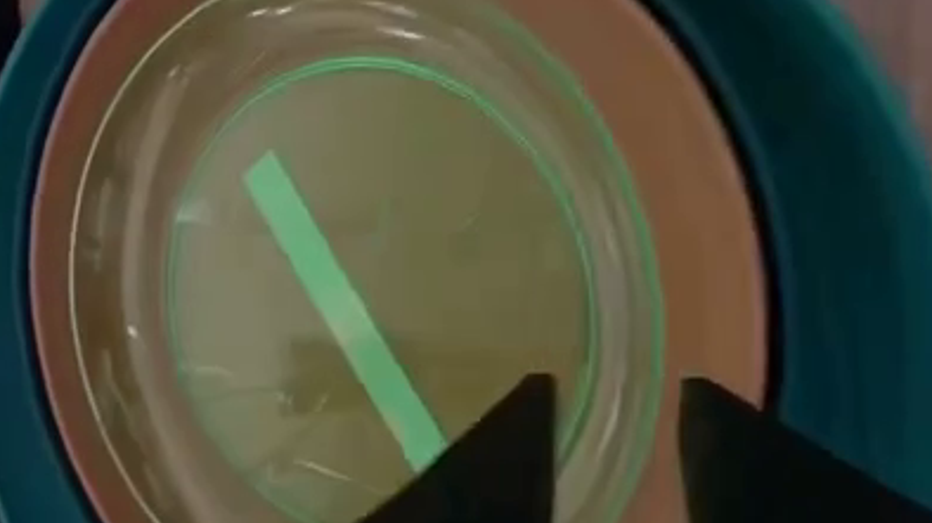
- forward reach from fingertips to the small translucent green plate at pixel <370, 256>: 6.9 centimetres
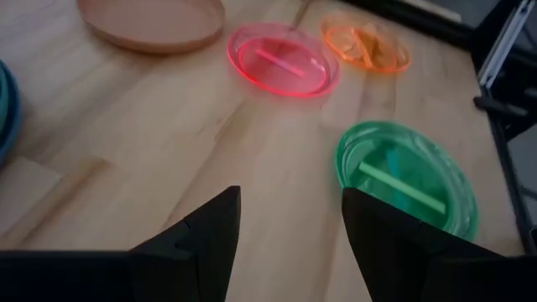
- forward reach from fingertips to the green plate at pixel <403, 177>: 17.0 centimetres
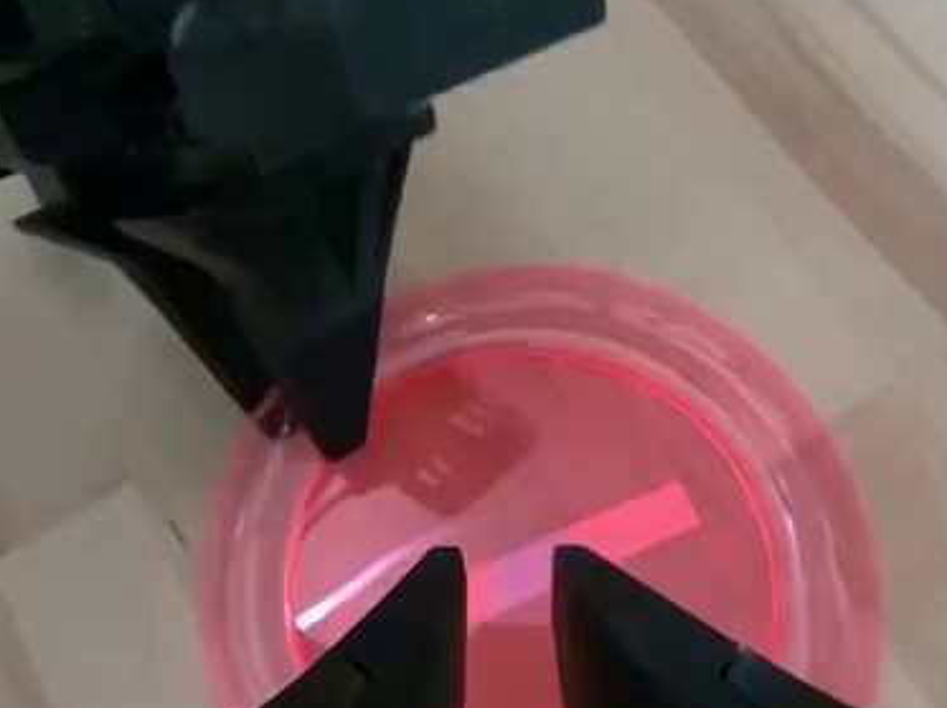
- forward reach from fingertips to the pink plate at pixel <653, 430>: 10.1 centimetres
